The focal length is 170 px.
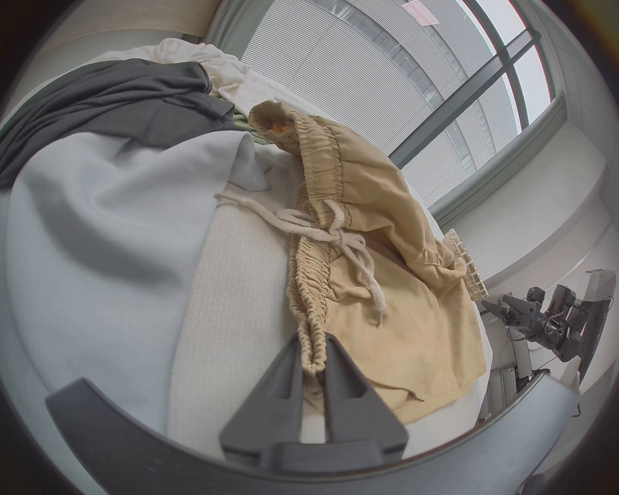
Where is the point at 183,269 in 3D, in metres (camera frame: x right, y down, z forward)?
(-0.061, 0.010, 0.069)

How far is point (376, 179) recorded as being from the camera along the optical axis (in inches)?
4.59

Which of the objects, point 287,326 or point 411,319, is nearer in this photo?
point 287,326

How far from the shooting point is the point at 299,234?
0.400 ft

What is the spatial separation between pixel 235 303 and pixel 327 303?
0.06 meters

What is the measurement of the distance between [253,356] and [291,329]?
2.8cm

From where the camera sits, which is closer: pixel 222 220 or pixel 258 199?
pixel 222 220

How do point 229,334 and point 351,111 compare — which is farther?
point 351,111

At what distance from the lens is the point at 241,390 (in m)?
0.06

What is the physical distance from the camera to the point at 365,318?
116 millimetres

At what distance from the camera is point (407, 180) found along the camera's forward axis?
131.3 cm

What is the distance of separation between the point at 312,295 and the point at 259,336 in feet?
0.12

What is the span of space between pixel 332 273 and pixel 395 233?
0.08m

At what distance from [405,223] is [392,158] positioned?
4.663 ft

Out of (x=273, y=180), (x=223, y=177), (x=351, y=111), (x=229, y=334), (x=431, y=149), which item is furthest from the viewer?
(x=431, y=149)

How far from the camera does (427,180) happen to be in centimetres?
130.4

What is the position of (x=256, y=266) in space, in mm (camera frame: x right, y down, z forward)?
(-33, 12, 102)

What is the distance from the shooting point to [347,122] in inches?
39.16

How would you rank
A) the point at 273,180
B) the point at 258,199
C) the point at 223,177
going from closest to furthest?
the point at 223,177
the point at 258,199
the point at 273,180

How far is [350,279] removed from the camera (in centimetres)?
12.1

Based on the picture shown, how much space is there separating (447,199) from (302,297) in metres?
1.98

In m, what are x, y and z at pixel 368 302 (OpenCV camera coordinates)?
(0.046, 0.043, 0.123)

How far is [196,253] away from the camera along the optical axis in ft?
0.26
